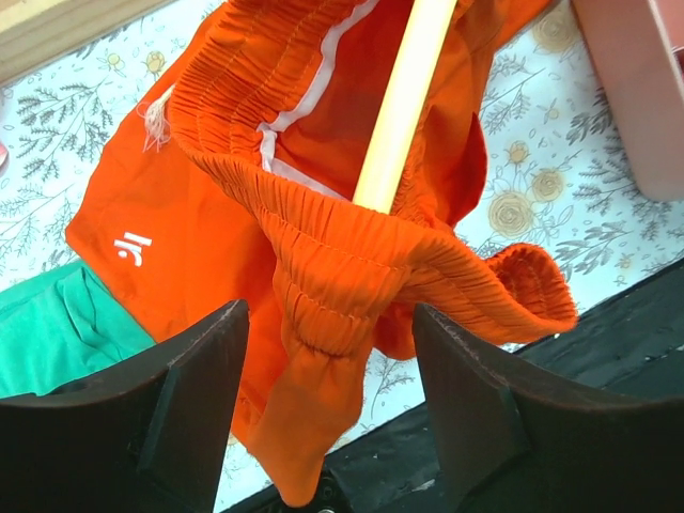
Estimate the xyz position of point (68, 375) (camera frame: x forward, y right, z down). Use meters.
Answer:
(0.353, -0.225, 0.098)

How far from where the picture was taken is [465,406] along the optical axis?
9.0cm

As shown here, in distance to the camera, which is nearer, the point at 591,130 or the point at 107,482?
the point at 107,482

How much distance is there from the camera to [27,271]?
1.234 feet

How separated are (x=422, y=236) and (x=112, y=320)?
12.84 inches

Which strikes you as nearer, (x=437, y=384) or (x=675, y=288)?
(x=437, y=384)

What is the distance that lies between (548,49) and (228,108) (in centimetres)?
31.8

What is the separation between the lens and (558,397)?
68 millimetres

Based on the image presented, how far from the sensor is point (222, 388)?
0.116m

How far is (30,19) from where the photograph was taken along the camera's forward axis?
0.326 meters

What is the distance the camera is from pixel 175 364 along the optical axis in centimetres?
8.7

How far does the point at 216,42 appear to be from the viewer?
17.7 cm

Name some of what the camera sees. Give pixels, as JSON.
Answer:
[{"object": "thin yellow hanger", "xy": [405, 96]}]

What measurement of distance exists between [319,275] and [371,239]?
1.9cm

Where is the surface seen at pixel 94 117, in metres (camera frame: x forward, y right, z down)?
(0.375, -0.216, -0.130)

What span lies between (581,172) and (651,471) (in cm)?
38.9

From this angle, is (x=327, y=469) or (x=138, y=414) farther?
(x=327, y=469)

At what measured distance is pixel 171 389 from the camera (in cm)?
8.0
